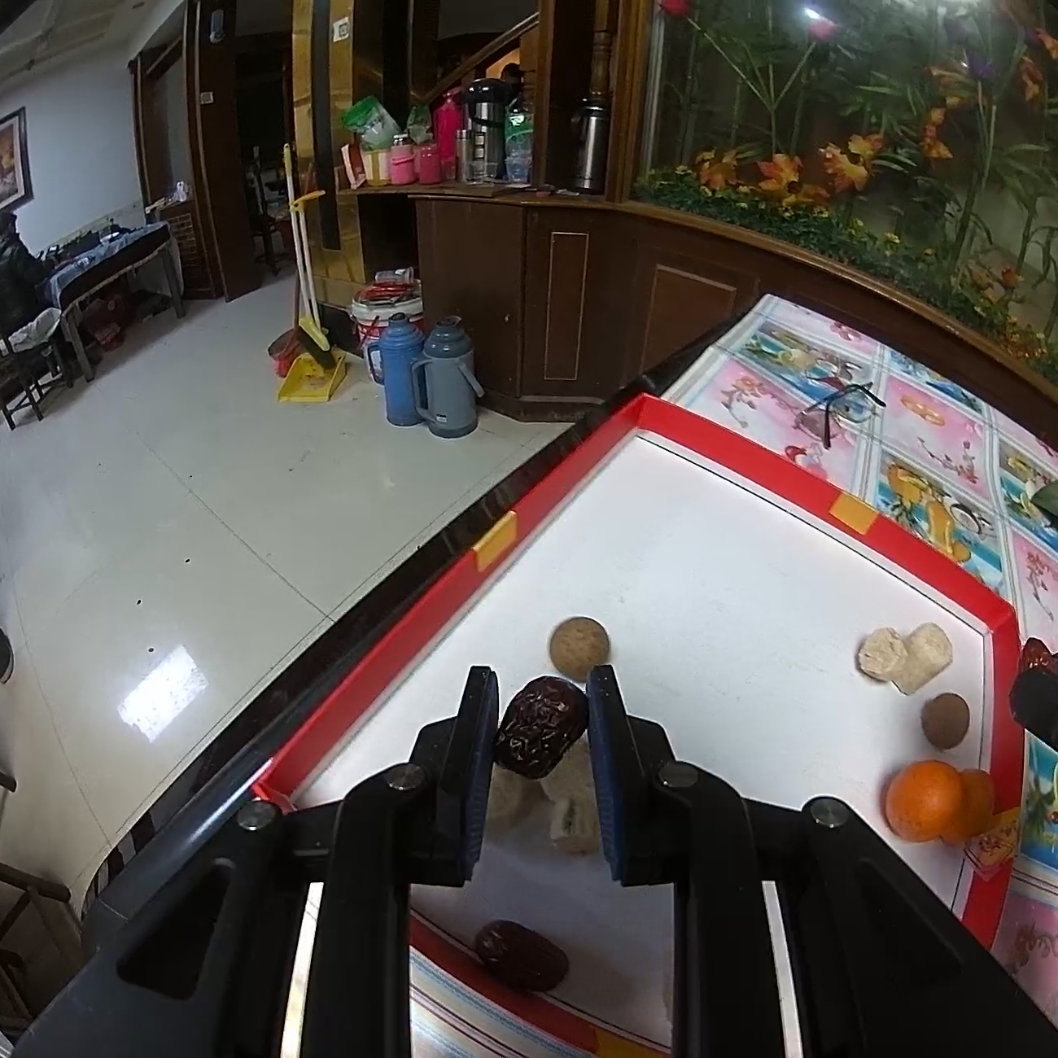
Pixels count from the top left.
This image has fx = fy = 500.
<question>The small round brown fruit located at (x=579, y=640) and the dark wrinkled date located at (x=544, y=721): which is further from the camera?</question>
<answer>small round brown fruit</answer>
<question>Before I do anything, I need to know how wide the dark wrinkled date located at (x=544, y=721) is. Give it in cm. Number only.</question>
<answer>1.8</answer>
